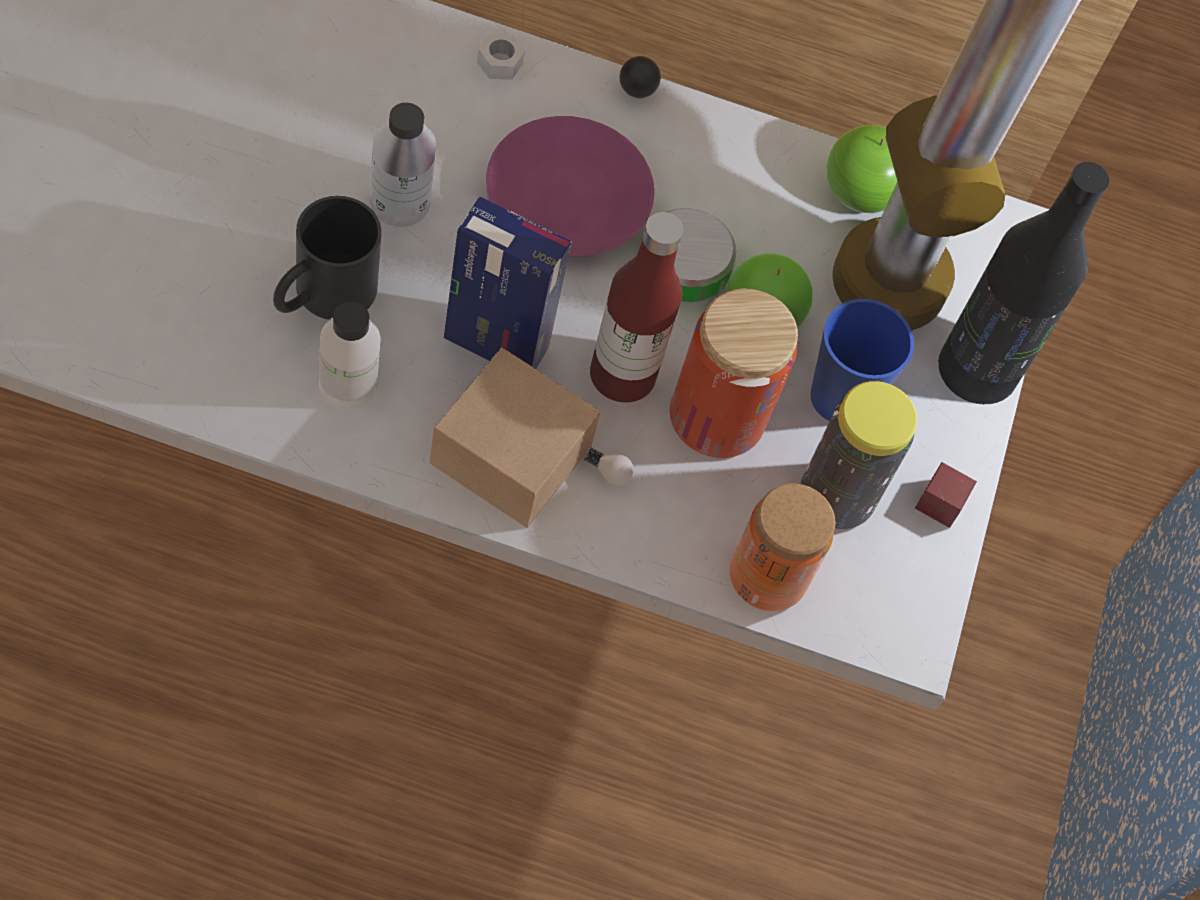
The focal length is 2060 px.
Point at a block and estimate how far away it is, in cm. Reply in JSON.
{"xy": [945, 494], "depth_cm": 177.4}
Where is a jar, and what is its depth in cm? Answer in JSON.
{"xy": [862, 450], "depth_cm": 166.3}
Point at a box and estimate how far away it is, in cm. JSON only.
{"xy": [513, 437], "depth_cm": 170.9}
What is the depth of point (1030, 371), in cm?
265.3
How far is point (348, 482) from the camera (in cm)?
174.3
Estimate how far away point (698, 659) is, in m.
2.402
